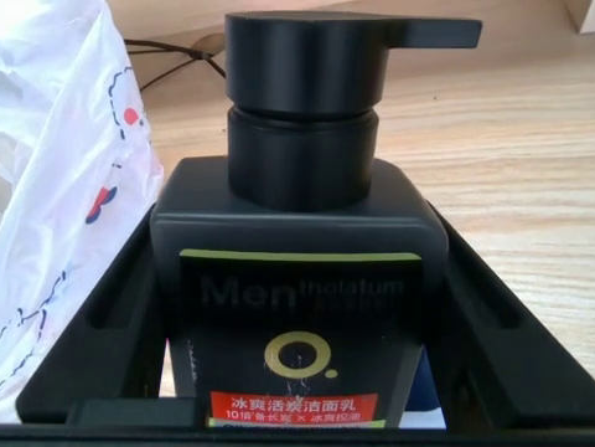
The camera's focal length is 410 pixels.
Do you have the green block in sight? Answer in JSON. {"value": false}
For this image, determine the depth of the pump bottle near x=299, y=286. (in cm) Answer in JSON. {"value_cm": 8.5}
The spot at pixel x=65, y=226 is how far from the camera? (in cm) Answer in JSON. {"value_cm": 21.5}
